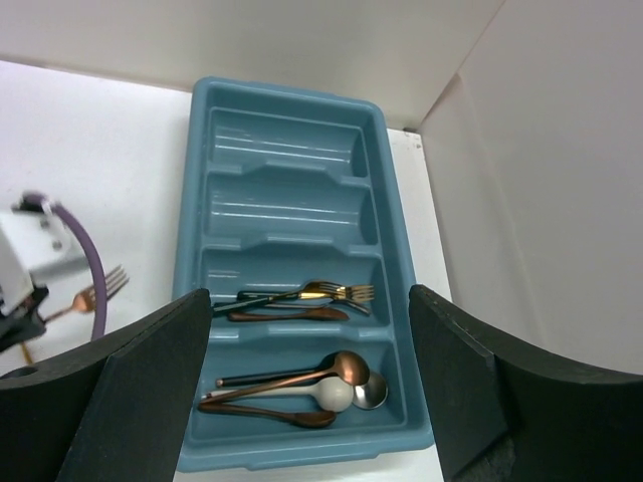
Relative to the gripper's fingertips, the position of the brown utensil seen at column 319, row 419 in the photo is lower.
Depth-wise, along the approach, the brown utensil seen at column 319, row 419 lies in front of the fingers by 2.3 inches.
